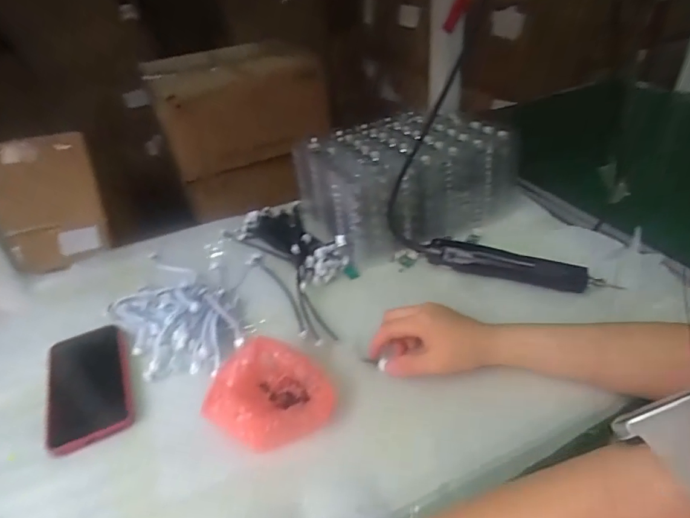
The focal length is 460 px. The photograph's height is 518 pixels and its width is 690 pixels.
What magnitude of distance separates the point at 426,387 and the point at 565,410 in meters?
0.133

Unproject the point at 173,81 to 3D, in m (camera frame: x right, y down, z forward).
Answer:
(-0.585, -0.605, 1.617)

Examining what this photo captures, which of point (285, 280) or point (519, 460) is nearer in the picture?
point (519, 460)

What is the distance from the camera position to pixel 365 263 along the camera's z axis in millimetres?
650

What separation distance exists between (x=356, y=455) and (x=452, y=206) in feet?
1.296

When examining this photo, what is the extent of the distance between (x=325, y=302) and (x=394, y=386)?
164 millimetres

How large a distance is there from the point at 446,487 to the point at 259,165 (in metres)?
1.447

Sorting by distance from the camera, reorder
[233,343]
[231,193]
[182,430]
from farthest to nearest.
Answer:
[231,193] → [233,343] → [182,430]

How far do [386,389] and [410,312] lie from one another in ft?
0.289

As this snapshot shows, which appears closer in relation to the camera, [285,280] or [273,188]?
[285,280]

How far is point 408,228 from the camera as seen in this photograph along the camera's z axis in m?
0.662

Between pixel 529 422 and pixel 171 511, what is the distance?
329mm

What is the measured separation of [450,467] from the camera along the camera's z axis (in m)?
0.401

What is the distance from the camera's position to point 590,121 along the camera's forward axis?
3.643 ft

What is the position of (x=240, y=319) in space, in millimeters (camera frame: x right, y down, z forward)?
(-126, 73, 554)

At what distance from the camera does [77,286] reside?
0.672 m

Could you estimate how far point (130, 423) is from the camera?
460 mm

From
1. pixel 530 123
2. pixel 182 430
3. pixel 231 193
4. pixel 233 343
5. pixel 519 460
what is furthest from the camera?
pixel 231 193

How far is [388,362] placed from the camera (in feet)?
1.593

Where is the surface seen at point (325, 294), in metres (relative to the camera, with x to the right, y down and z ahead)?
(-0.025, 0.046, 0.599)

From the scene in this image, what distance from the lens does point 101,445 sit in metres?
0.440

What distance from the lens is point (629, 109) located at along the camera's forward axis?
110.5 centimetres

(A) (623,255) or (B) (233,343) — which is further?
(A) (623,255)
